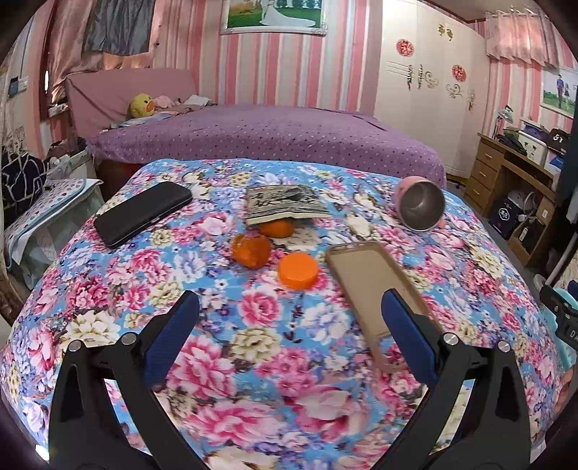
[INFO] nearer item, the pink mug @ (420,207) vs the black case @ (142,212): The black case.
[INFO] the black case @ (142,212) to the purple bed @ (260,137) straight line: 750 mm.
[INFO] extra camera distance the small orange @ (276,227) compared to the brown phone case @ (375,289): 55 mm.
[INFO] farther one between the floral table @ (253,361) and pixel (245,182): Pixel (245,182).
[INFO] the pink mug @ (420,207) distance from the brown phone case @ (375,289): 198 mm.
[INFO] the crumpled printed wrapper @ (285,207) depth value: 255 mm.
